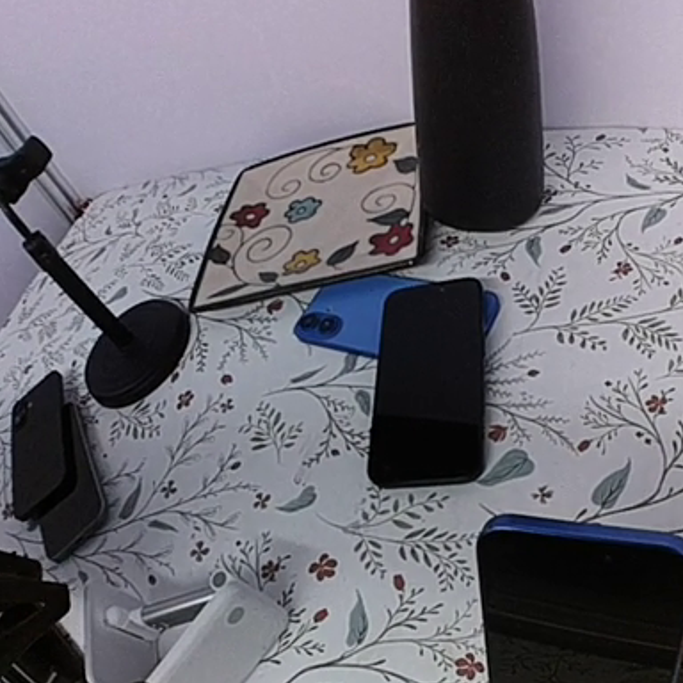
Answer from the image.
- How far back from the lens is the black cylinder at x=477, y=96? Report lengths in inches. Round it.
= 14
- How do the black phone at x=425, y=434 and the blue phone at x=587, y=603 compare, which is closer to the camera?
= blue phone
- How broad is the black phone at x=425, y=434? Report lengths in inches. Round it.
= 3
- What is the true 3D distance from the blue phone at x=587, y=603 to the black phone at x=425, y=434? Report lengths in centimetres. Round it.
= 19
